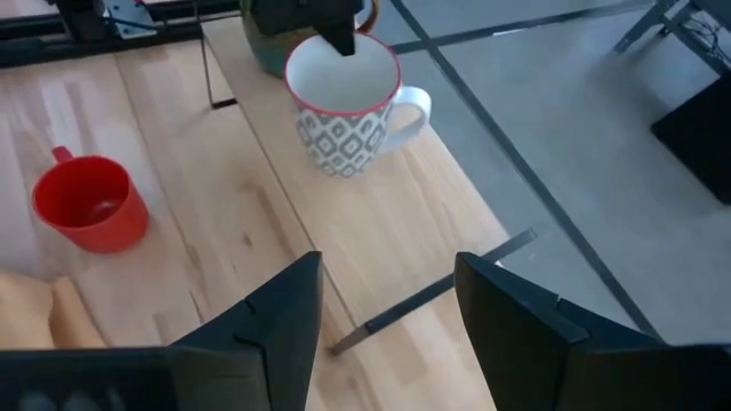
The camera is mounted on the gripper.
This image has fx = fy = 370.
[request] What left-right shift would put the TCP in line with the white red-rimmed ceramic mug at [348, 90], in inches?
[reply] left: 1.0 inches
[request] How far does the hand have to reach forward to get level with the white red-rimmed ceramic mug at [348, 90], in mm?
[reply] 219 millimeters
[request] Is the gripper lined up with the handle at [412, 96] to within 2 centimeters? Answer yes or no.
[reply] no
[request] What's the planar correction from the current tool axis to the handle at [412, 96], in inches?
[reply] right: 1.0 inches, up: 1.4 inches
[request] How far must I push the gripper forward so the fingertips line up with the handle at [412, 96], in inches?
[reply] 7.7 inches
